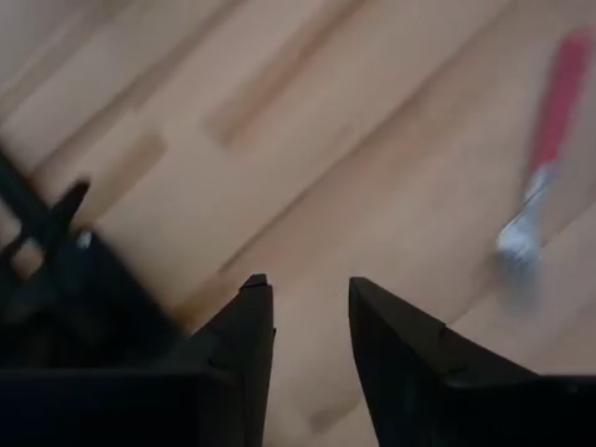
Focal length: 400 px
Seen from the camera, the red fork near 548,148 lies at a depth of 28 cm.
Seen from the camera, the spot at 379,148 lies at a depth of 29 cm.
Seen from the camera, the spot at 127,80 lies at a depth of 30 cm.
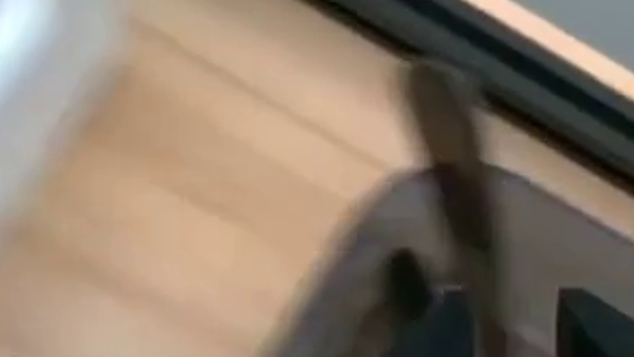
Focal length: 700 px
Seen from the camera, the spot at 349,243 lies at a depth of 21 cm.
Seen from the camera, the spot at 336,319 lies at a depth of 20 cm.
Seen from the camera, the spot at 50,98 lies at a depth of 19 cm.
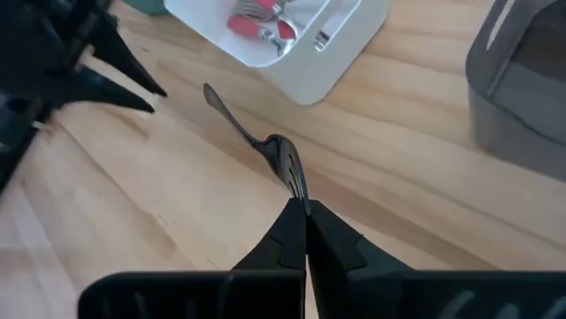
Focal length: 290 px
Seen from the camera, the white bin near 336,62 lies at a depth of 24 cm.
Seen from the camera, the spot at 461,40 lies at a depth of 22 cm.
Seen from the camera, the spot at 421,82 lies at a depth of 23 cm.
